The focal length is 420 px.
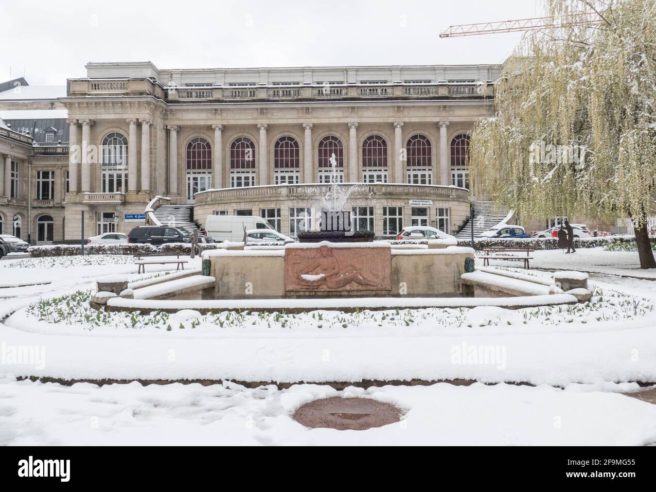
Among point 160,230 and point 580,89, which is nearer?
point 580,89

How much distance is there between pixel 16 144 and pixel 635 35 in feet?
207

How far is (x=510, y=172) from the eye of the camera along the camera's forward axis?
682 inches

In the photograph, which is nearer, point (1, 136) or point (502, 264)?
point (502, 264)

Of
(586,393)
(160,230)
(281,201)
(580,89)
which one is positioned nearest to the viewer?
(586,393)

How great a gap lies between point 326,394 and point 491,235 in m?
29.6

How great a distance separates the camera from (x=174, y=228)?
99.1 ft

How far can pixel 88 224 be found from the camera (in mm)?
45767

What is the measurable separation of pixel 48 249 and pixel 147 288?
2004 centimetres

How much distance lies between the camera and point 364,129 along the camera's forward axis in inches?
1962

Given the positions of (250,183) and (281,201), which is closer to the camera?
(281,201)

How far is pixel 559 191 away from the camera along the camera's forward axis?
15.6 metres

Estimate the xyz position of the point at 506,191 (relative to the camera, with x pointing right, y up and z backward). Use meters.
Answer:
(7.42, 2.26, -17.69)

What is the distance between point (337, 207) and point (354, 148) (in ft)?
47.9

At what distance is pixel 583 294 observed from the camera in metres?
8.46

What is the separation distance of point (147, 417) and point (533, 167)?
52.0 feet

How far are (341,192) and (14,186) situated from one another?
148 feet

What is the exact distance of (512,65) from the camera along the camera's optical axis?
17.7m

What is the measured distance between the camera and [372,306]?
7.87 meters

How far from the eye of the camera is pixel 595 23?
15294 millimetres

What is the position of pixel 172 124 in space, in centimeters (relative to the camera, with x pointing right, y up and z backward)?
(-1798, 1398, -4885)

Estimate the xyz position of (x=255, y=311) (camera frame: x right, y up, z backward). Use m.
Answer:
(-1.36, -1.23, -7.96)

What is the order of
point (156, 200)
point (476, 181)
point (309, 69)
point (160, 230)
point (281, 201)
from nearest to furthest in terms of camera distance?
1. point (476, 181)
2. point (160, 230)
3. point (281, 201)
4. point (156, 200)
5. point (309, 69)
